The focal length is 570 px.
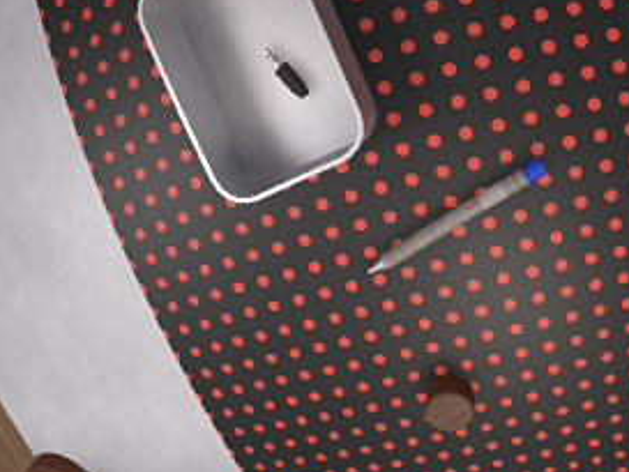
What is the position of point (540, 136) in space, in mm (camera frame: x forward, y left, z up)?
(299, -123, 58)

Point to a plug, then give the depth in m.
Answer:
[289, 77], 0.311 m

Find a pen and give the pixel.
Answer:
(461, 215)

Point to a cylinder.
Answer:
(450, 404)

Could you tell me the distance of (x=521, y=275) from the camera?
33.0 centimetres

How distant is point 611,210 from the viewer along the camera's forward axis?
0.30m

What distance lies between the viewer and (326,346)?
0.38 meters

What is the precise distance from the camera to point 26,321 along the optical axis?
444 mm

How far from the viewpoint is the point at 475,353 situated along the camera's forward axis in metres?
0.36

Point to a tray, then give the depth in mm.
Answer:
[233, 74], 327 mm

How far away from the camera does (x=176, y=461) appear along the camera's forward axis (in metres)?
0.46

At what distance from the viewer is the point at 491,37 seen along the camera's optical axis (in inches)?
11.34

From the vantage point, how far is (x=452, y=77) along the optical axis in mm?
301
